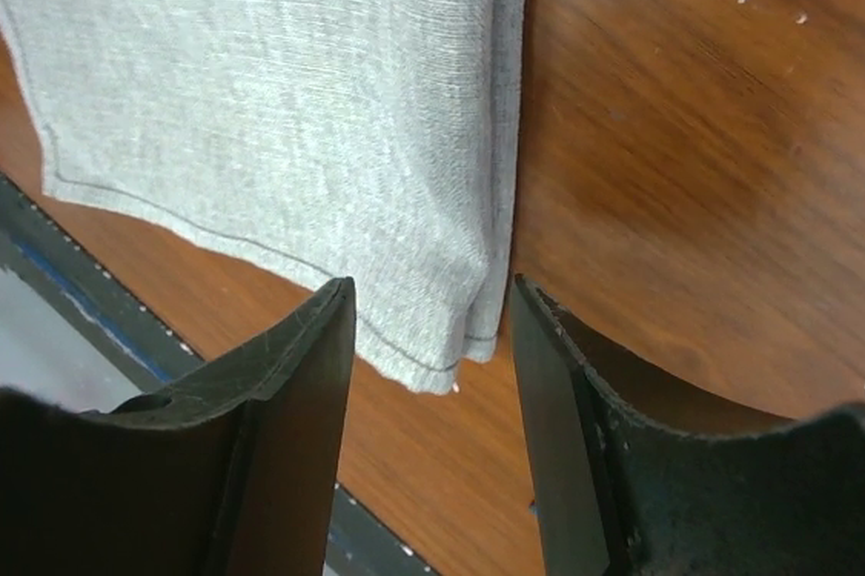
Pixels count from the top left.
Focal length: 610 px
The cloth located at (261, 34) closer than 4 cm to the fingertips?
Nope.
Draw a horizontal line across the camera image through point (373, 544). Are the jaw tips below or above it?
Above.
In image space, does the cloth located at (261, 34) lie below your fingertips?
Nope.
